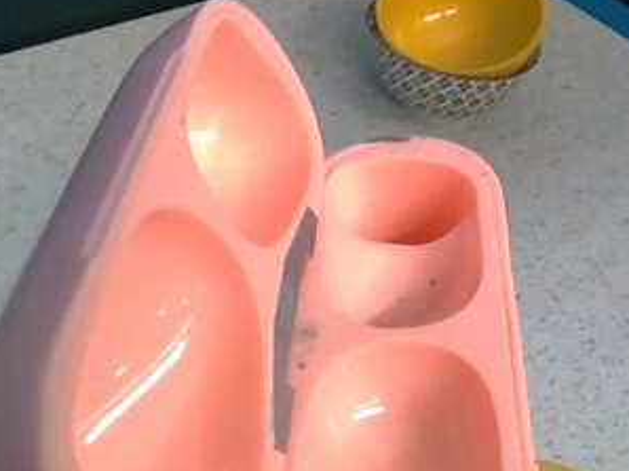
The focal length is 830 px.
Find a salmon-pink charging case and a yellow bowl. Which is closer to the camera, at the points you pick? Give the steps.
Salmon-pink charging case: at (245, 406), depth ≈ 6.2 cm
Yellow bowl: at (461, 11), depth ≈ 57.9 cm
Comparison: 6.2 < 57.9
Closer to the camera: salmon-pink charging case
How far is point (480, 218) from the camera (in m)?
0.08
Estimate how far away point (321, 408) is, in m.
0.07
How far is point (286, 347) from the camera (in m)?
0.07
